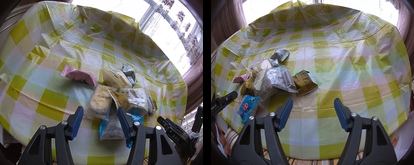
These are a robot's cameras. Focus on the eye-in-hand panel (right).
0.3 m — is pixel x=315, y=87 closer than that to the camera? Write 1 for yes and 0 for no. 1
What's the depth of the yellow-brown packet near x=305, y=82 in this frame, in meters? 0.158 m.
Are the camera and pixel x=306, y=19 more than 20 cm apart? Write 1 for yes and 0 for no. 1
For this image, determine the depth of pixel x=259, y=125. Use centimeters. 5.5 cm.
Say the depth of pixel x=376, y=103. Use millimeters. 136 mm.
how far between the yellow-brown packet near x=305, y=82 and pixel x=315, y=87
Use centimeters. 2.6 cm.
